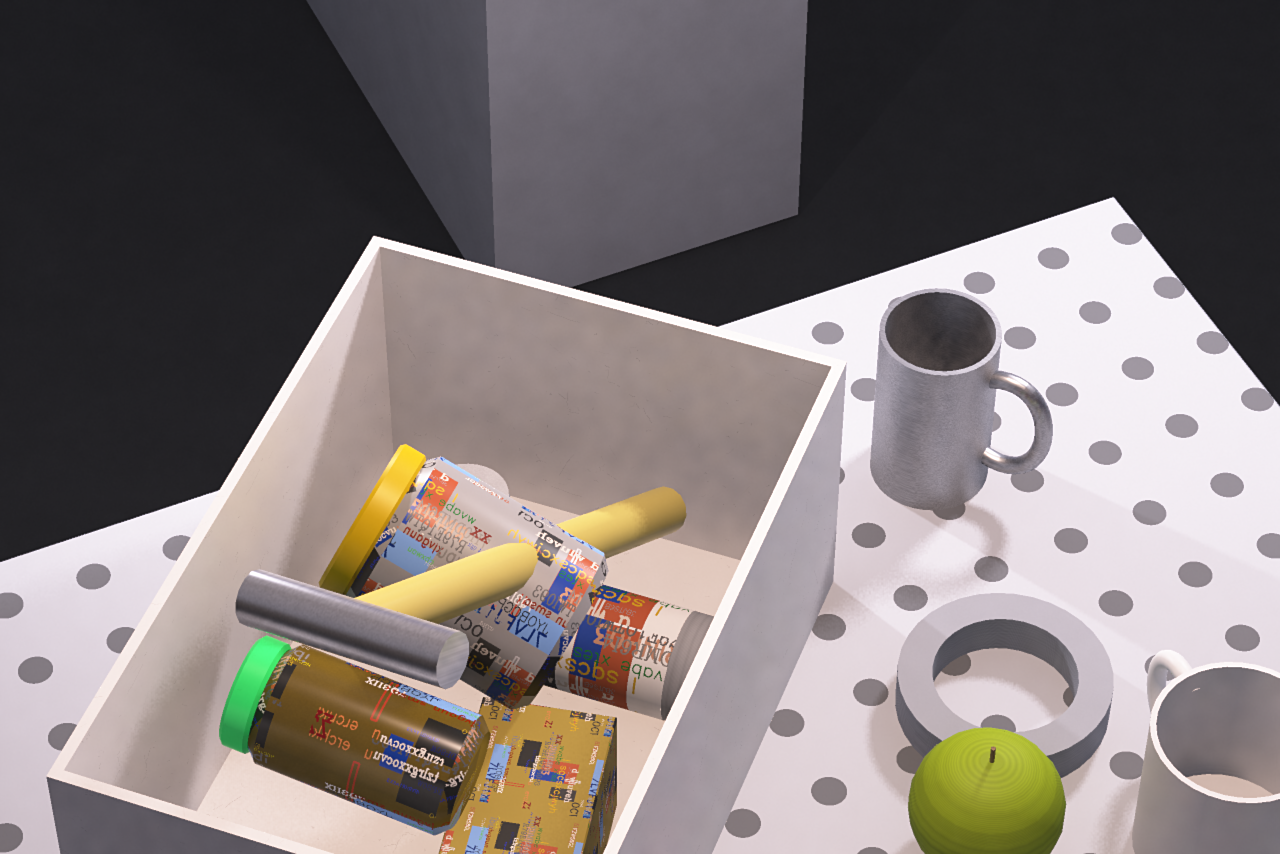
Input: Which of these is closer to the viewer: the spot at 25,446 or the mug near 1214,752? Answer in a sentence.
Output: Comparing the spot at 25,446 and the mug near 1214,752, the smaller distance from the camera belongs to the mug near 1214,752.
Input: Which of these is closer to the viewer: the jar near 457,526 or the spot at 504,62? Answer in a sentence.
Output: Comparing the jar near 457,526 and the spot at 504,62, the smaller distance from the camera belongs to the jar near 457,526.
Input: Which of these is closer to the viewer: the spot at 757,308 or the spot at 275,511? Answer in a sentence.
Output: Comparing the spot at 757,308 and the spot at 275,511, the smaller distance from the camera belongs to the spot at 275,511.
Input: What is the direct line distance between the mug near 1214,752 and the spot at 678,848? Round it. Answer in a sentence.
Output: The real-world distance between the mug near 1214,752 and the spot at 678,848 is approximately 1 foot.
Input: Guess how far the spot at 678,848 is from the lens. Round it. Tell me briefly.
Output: The spot at 678,848 sits 6 feet from the camera.
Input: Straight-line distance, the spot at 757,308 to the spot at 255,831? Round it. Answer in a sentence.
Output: Going straight from the spot at 757,308 to the spot at 255,831 covers 6 feet.
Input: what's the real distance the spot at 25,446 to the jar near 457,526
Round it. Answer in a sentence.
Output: The distance separating the spot at 25,446 and the jar near 457,526 is roughly 5 feet.
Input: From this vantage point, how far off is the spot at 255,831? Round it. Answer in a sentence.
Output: From the viewpoint of this photo, the spot at 255,831 is 6 feet away.
